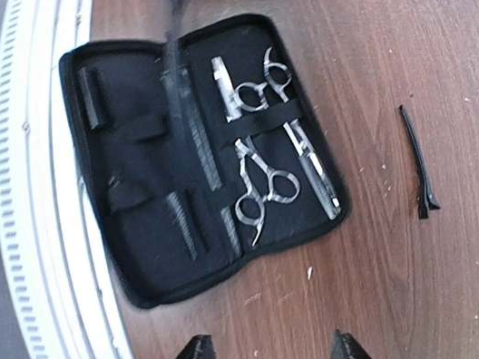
If the tucked scissors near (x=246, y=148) is nudged a bit to the left in the camera view, does the horizontal gap between it and the thin black clip shrink?
No.

If the thin black clip were packed so it is in the same image column as the black pouch, would that mean pushing it right?
No.

If image x increased to the left instead, would the x of the black pouch minus the x of the tucked scissors be negative or positive?
Positive.

